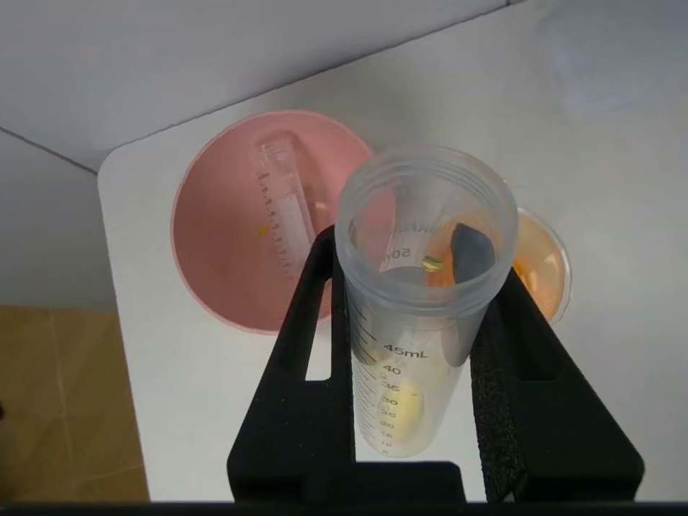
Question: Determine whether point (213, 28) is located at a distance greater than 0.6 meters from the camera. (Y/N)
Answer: N

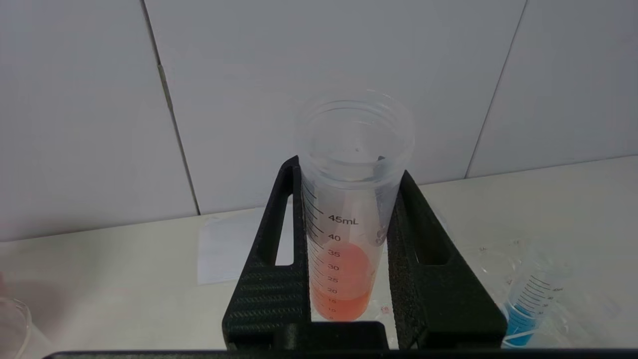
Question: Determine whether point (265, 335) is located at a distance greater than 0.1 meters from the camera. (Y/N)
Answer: N

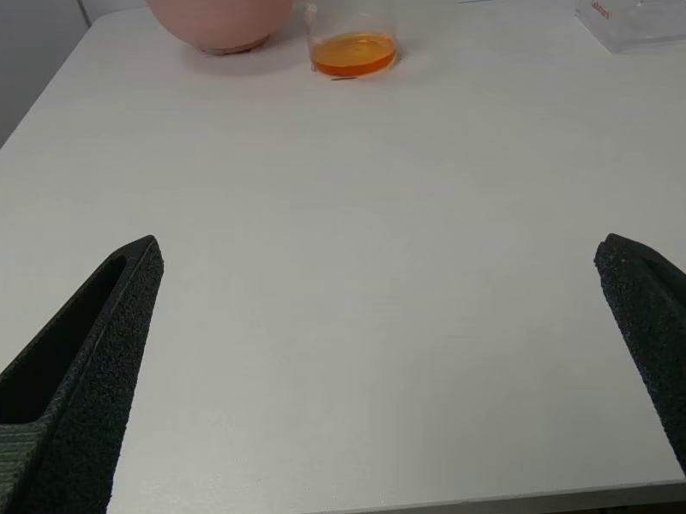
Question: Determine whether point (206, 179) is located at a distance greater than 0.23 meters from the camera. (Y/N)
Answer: Y

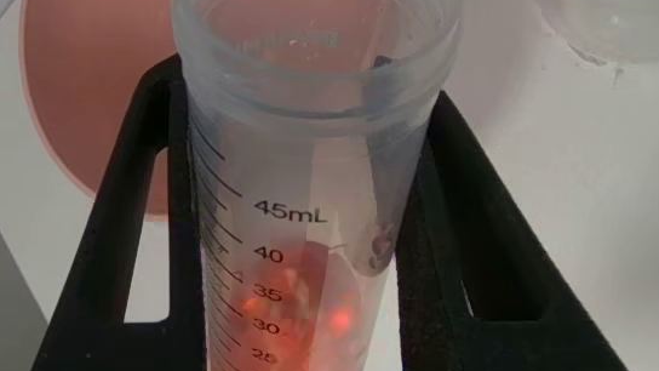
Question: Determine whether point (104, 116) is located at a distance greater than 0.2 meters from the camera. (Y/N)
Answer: Y

